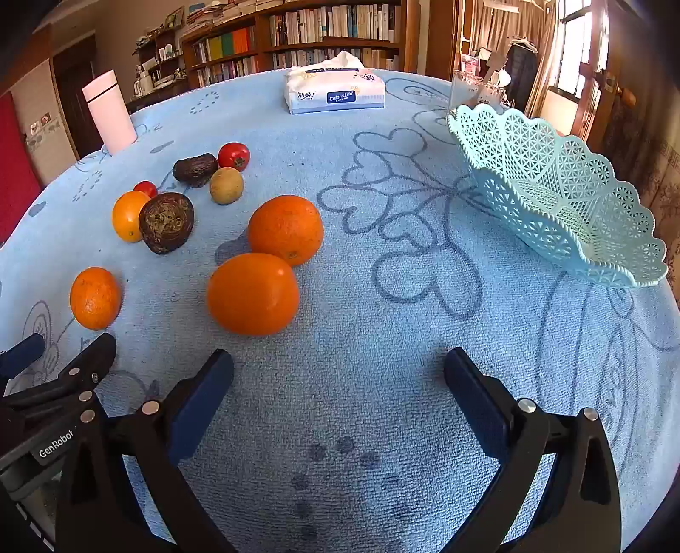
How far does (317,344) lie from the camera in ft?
0.37

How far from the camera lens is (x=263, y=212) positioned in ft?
0.40

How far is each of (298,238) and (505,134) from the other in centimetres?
23.1

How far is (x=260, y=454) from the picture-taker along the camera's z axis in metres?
0.08

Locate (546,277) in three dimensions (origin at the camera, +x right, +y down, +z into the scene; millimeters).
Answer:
(138, -1, 132)

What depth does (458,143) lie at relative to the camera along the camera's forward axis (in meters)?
0.14

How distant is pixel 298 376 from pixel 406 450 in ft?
0.18

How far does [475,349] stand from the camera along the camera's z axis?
109mm

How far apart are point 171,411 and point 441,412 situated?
0.10m

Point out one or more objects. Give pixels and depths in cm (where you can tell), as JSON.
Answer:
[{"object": "clear glass", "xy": [472, 92]}, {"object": "turquoise lattice basket", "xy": [553, 192], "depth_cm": 18.2}, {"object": "tissue pack", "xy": [336, 89], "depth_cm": 26.0}]

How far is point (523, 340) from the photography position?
0.11 m

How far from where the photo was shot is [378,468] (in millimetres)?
80

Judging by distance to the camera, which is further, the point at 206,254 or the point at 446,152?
the point at 446,152

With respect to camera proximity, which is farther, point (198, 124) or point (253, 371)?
point (198, 124)

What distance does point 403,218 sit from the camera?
0.16m

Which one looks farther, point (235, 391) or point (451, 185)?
point (451, 185)

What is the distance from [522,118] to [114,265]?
39.3cm

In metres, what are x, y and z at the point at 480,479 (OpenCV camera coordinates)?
(0.060, 0.084, 0.072)
